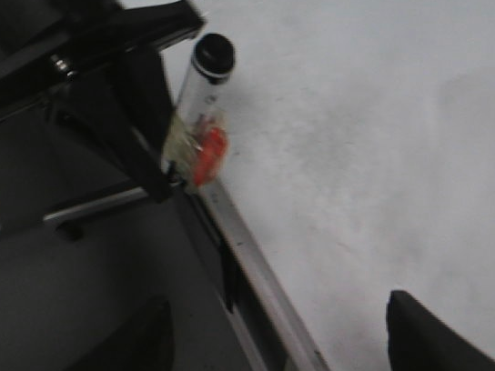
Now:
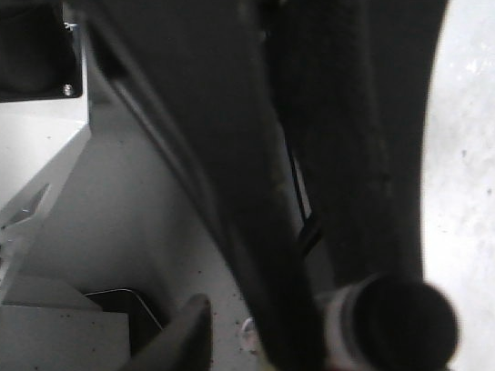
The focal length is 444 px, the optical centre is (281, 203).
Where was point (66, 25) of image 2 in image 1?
out of view
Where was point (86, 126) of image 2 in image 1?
out of view
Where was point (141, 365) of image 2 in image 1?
on the gripper
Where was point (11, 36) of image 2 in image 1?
out of view
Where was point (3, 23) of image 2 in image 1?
out of view
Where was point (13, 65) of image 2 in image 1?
out of view
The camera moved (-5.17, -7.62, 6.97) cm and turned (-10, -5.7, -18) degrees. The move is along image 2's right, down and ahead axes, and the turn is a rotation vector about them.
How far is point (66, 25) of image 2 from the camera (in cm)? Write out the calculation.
Match in image 1: out of view, so can't triangulate
Depth ≈ 40.6 cm
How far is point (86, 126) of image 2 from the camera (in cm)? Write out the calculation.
Match in image 1: out of view, so can't triangulate
Depth ≈ 40.0 cm
